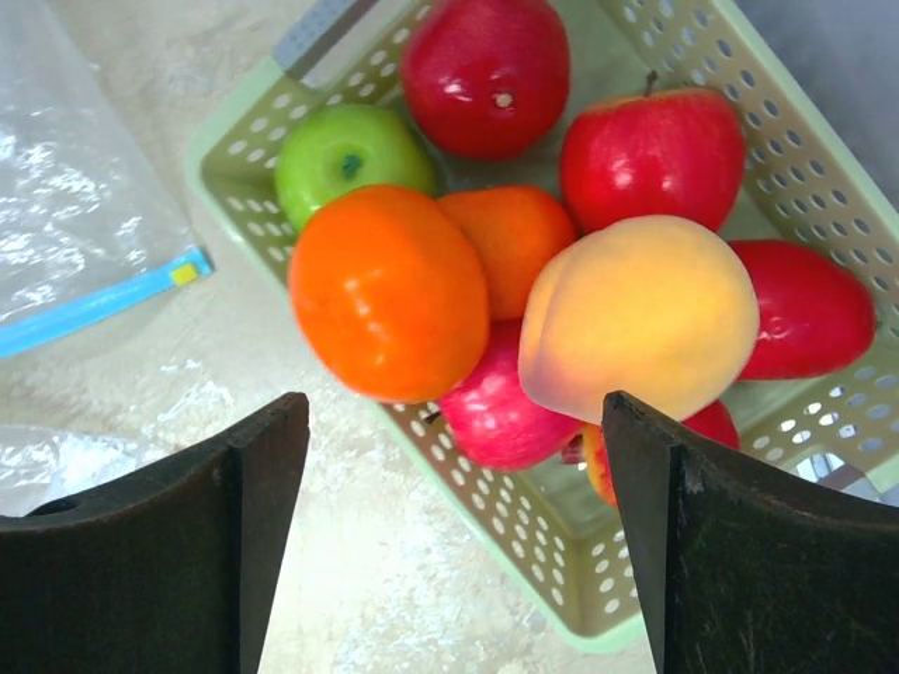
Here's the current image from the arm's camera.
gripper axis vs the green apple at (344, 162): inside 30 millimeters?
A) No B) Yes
A) No
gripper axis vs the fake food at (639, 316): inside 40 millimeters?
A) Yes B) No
B) No
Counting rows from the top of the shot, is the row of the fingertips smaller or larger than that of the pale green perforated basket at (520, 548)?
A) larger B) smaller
B) smaller
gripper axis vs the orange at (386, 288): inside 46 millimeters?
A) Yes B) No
A) Yes
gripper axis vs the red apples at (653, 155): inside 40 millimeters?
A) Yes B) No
B) No
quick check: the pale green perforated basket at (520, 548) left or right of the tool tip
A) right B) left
A) right
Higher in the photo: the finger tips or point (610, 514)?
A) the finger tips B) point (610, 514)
A) the finger tips
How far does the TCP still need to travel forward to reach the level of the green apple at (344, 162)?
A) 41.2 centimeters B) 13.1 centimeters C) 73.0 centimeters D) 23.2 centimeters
B) 13.1 centimeters
